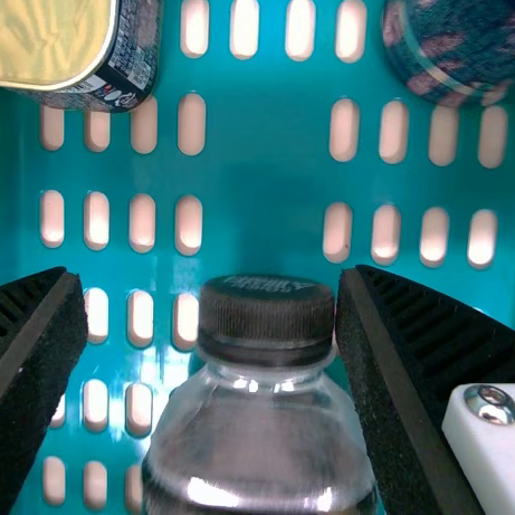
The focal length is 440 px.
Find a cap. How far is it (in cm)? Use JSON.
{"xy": [258, 320], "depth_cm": 11.1}
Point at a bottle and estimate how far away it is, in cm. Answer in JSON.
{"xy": [258, 436], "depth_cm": 11.1}
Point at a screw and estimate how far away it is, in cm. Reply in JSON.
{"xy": [487, 400], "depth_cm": 6.5}
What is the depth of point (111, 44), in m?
0.111
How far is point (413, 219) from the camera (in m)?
0.160
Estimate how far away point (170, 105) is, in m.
0.159
